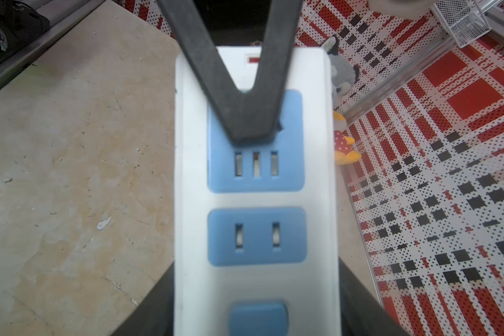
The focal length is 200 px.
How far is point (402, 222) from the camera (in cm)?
52.1
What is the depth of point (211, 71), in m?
0.07
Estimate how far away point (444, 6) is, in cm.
44.9
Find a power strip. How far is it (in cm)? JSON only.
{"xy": [257, 284], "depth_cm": 6.5}
